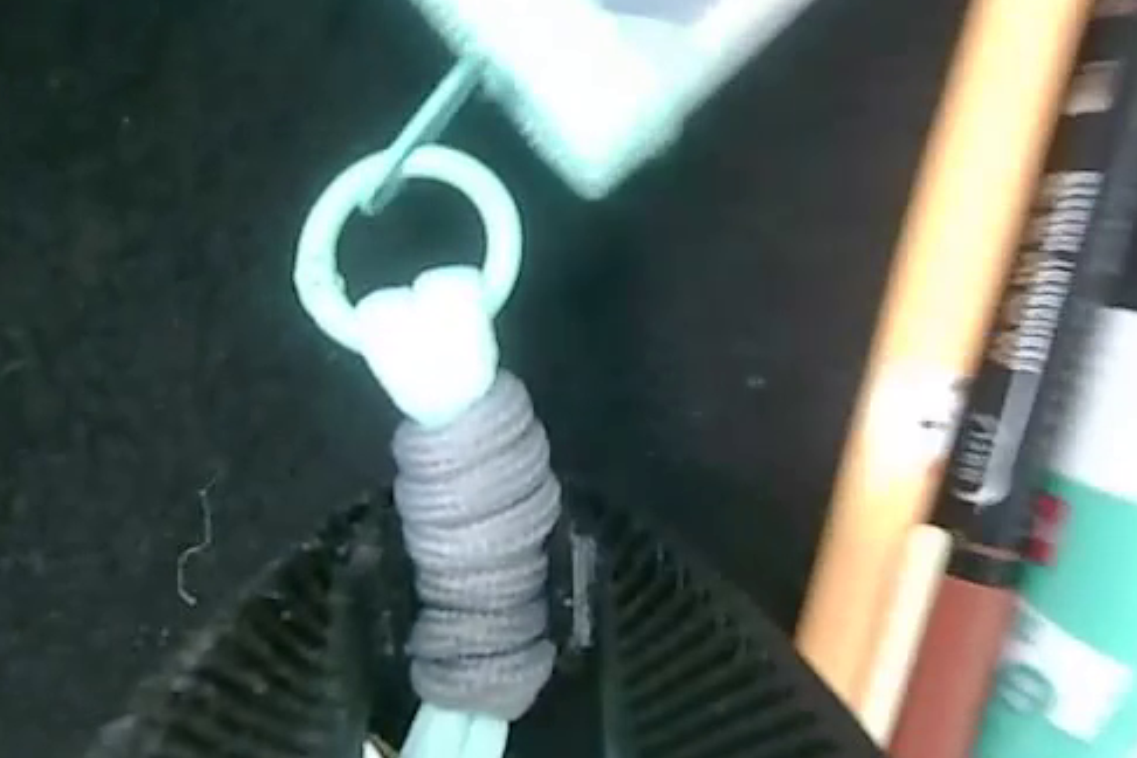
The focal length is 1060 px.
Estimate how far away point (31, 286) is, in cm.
12.6
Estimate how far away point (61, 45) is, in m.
0.122
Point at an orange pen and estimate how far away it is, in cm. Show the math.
Position in the image: (969, 300)
Endpoints: (895, 256), (1003, 286)
Size in pixels = sqrt((1003 - 895)**2 + (286 - 256)**2) = 112 px
Actual size ~ 1.3 cm
Distance from the camera = focal length * actual size / size in pixels = 1060 * 1.3 / 112 = 12.3 cm
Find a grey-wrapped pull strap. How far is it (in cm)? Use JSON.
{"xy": [480, 511], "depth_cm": 12.0}
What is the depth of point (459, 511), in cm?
11.9
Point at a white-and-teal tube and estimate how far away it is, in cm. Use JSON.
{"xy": [1098, 604], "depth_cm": 12.7}
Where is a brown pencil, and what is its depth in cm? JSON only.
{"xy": [1107, 162], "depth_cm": 12.6}
